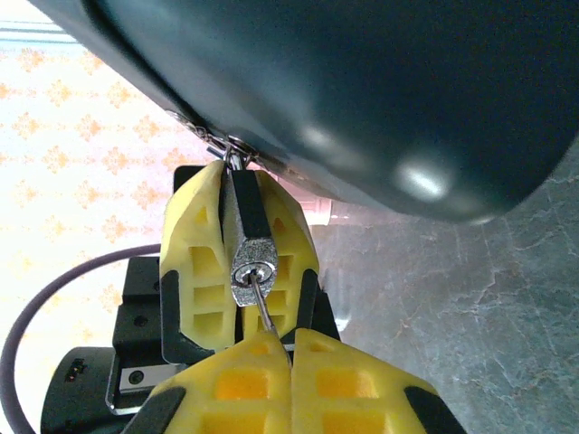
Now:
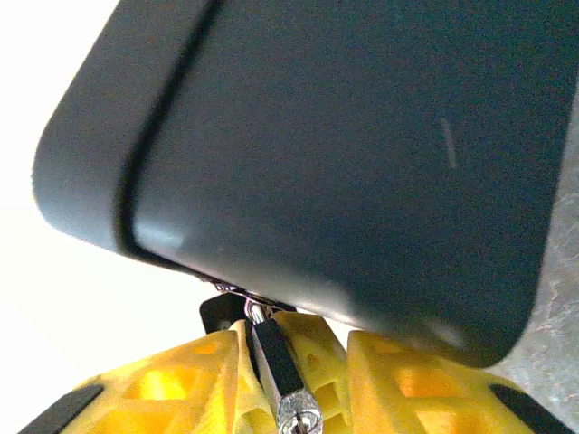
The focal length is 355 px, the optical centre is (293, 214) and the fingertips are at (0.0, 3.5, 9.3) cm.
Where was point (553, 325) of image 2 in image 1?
[479, 312]
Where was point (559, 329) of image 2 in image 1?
[484, 316]
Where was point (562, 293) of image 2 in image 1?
[498, 282]
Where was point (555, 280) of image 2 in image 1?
[494, 270]
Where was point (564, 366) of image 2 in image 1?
[476, 352]
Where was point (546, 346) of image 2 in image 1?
[466, 330]
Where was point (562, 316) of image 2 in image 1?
[492, 304]
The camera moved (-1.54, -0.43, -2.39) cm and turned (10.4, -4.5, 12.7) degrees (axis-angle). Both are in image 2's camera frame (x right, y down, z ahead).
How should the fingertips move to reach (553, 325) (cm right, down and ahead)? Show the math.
Match in image 1: (479, 312)
Lens distortion: too large to triangulate
Estimated depth ≈ 15.6 cm
Right of the camera ≈ 11.6 cm
Down from the camera ≈ 5.0 cm
From the fingertips = (right, down, depth) − fingertips = (11.6, 5.0, 15.6) − (0.0, 3.5, 9.3) = (11.6, 1.5, 6.3) cm
Between the fingers? no
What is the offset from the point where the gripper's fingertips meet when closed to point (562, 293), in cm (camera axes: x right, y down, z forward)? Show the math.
Match in image 1: (498, 282)
Lens distortion: small
Corrected for the turn = (498, 282) rotated by (-10.4, 4.5, -12.7) degrees = (565, 301)
Parallax in y = 301 − 293 = 8 px, too small to triangulate
Estimated depth ≈ 14.6 cm
Right of the camera = (x − centre x) × depth ÷ focal length = (562 − 293) × 14.6 ÷ 355 = 11.1 cm
Down from the camera = (y − centre y) × depth ÷ focal length = (293 − 214) × 14.6 ÷ 355 = 3.2 cm
From the fingertips = (right, down, depth) − fingertips = (11.1, 3.2, 14.6) − (0.0, 3.5, 9.3) = (11.1, -0.3, 5.3) cm
Between the fingers? no
